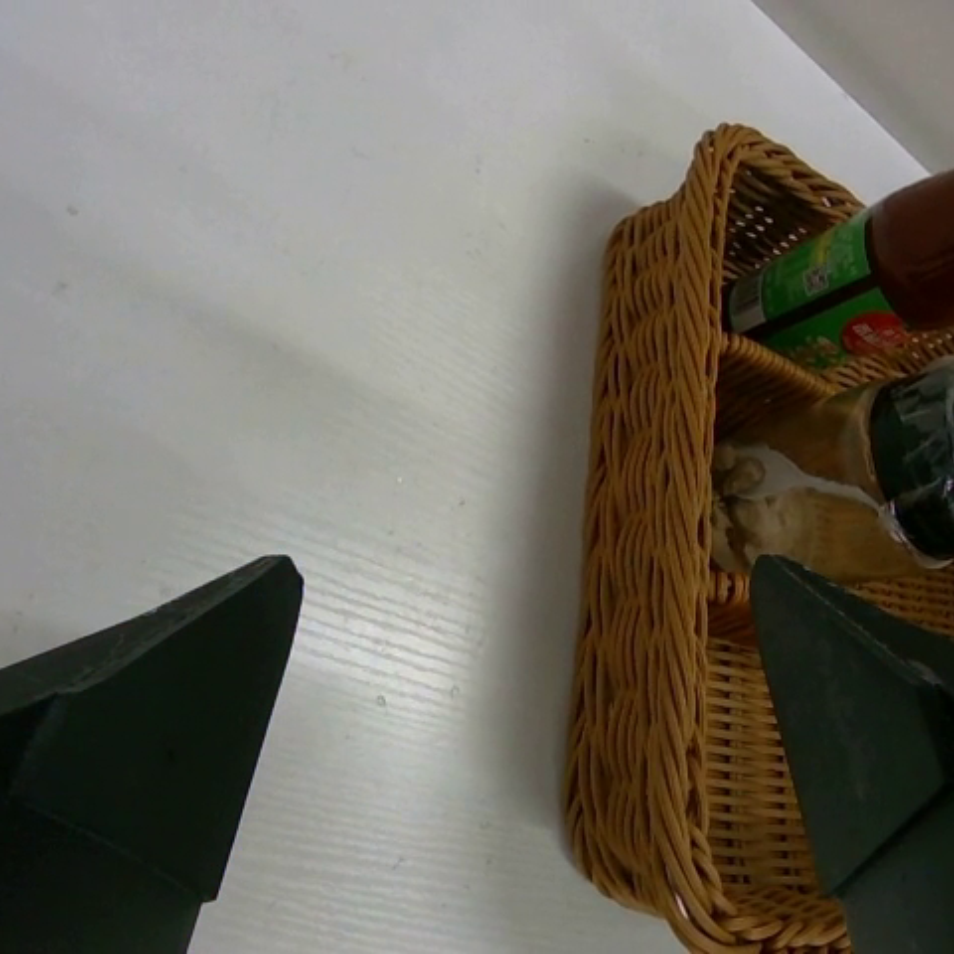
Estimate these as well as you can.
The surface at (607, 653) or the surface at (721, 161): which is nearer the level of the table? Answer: The surface at (607, 653)
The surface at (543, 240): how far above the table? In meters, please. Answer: About 0.000 metres
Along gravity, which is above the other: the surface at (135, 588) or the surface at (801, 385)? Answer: The surface at (801, 385)
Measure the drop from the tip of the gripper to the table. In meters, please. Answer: About 0.099 metres
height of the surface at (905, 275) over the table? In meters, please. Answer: About 0.099 metres
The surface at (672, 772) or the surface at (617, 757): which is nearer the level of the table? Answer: The surface at (617, 757)
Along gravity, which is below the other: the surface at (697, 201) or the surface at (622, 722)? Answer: The surface at (622, 722)
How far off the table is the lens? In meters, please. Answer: About 0.225 metres
